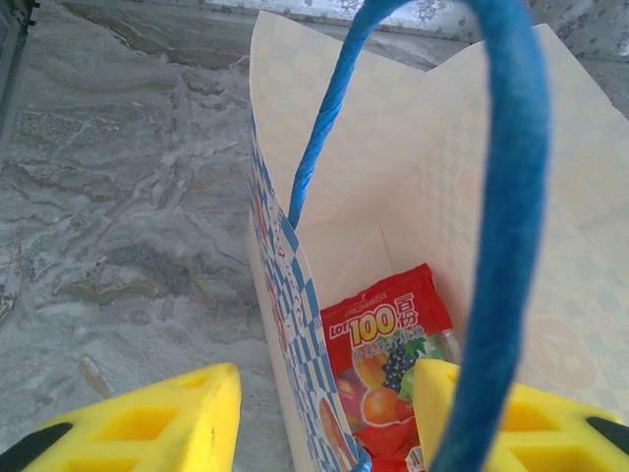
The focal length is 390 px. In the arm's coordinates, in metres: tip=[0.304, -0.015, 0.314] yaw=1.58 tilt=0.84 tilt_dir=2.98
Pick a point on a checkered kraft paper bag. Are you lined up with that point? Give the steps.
Checkered kraft paper bag: at (391, 206)
Where the gripper would land if lowered vertically: (267, 387)
Offset right in the image ≈ 0.117 m
Offset up in the image ≈ 0.174 m
Image right, in the arm's axes = (cos(yaw), sin(yaw)) = (cos(1.58), sin(1.58)) = (-0.009, 1.000)
Image up, in the arm's axes = (-sin(yaw), cos(yaw)) = (-1.000, -0.009)
Move = offset right × image right + offset up × image up = 0.117 × (-0.009, 1.000) + 0.174 × (-1.000, -0.009) = (-0.175, 0.115) m
Target = tip + move = (0.304, -0.015) + (-0.175, 0.115) = (0.129, 0.100) m
Length of the move = √((-0.175)² + 0.115²) = 0.209 m
Lined up (within 0.02 m)? 0.209 ≥ 0.02, so no
